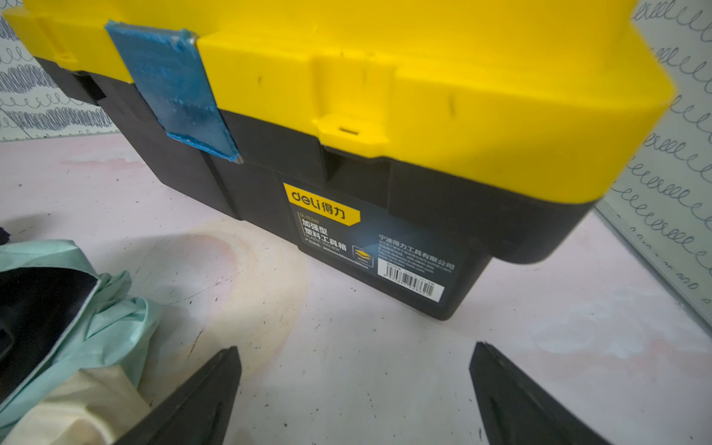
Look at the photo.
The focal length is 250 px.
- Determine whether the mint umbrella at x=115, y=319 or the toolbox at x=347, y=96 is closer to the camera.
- the toolbox
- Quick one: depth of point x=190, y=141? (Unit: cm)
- roughly 15.0 centimeters
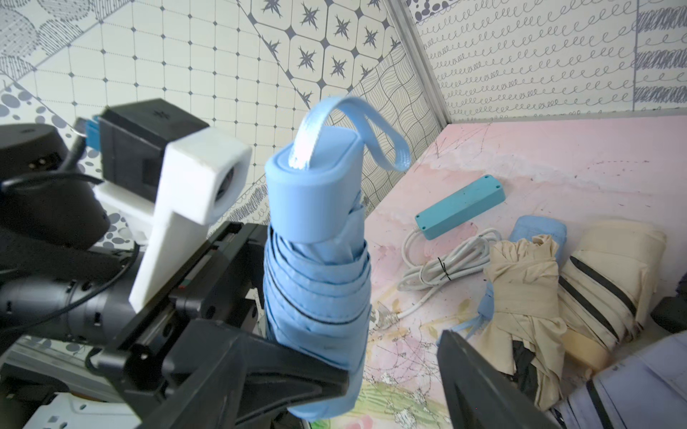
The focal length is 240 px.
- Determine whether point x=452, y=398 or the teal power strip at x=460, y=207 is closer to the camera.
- point x=452, y=398
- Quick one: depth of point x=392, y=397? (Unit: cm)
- roughly 34.4 centimeters
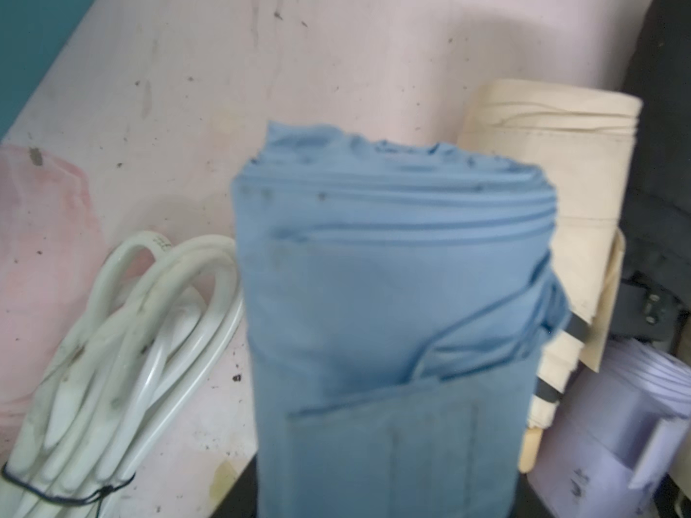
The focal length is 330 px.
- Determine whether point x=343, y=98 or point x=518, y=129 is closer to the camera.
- point x=518, y=129
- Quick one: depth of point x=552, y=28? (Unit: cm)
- roughly 13.8 centimeters
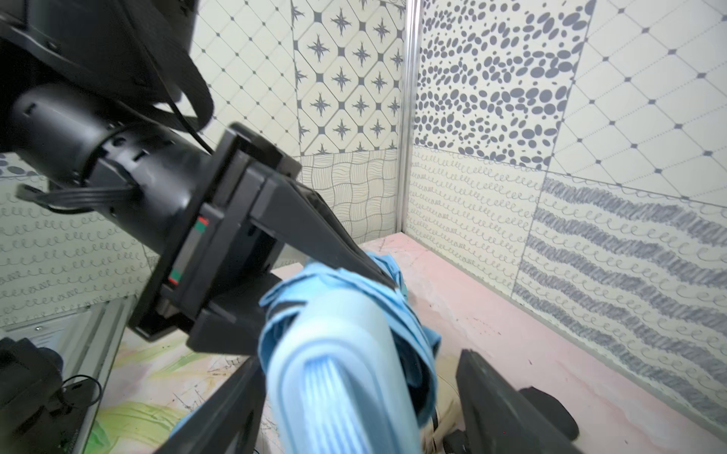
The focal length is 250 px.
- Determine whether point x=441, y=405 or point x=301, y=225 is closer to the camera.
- point x=301, y=225
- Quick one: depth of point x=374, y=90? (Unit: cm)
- roughly 69.8 centimeters
